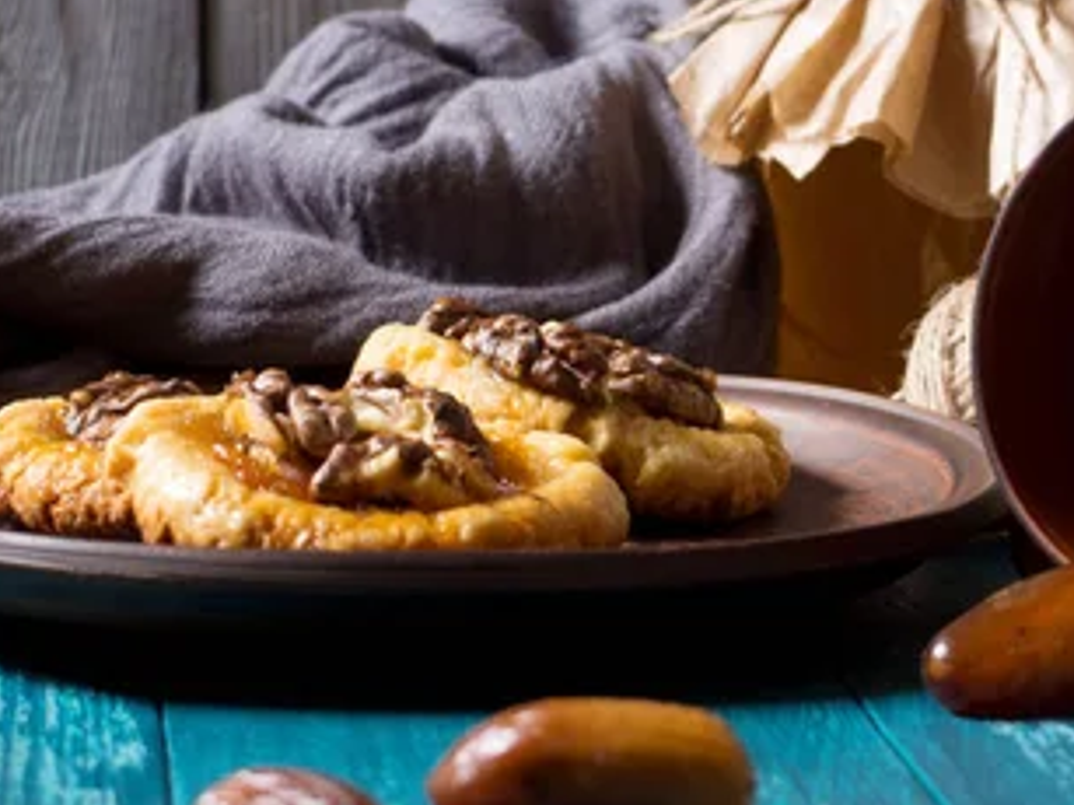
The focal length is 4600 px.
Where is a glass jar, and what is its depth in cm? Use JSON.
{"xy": [928, 68], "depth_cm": 87.2}
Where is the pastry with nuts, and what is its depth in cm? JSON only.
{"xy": [362, 474], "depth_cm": 70.2}
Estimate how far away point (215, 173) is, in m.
0.924
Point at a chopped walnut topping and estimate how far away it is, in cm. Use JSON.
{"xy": [578, 362], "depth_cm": 75.7}
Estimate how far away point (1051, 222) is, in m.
0.767
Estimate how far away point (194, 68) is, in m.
1.143
